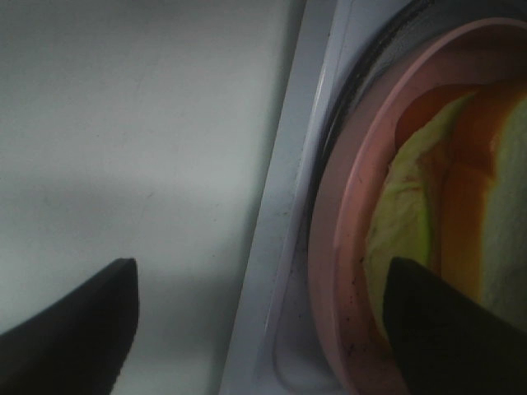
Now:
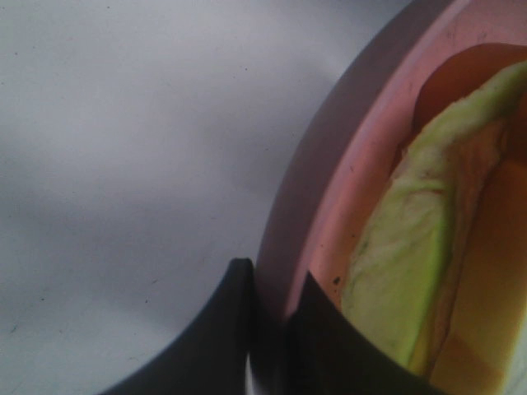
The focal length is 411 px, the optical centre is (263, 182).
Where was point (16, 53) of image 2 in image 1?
out of view
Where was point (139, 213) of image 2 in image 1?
out of view
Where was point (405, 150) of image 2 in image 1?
moved
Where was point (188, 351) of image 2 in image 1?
on the gripper
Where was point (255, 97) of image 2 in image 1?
out of view
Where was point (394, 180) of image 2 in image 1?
moved
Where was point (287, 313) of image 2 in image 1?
on the gripper
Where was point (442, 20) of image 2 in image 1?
moved
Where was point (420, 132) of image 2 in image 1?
moved
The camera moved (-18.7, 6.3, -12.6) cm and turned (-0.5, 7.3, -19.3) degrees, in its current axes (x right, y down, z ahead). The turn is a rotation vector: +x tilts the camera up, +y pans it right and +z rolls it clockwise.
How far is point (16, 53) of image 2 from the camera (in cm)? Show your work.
In image 1: out of view, so can't triangulate
Depth ≈ 19.7 cm
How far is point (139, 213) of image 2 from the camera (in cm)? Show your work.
In image 1: out of view, so can't triangulate
Depth ≈ 25.5 cm
